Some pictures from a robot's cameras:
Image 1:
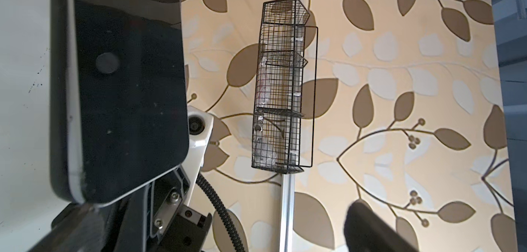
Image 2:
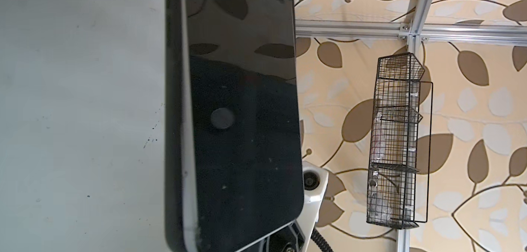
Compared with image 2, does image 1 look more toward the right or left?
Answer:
Right.
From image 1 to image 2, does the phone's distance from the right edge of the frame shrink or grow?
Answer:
Shrink.
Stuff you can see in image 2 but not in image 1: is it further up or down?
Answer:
Up.
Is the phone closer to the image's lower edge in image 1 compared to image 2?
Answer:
No.
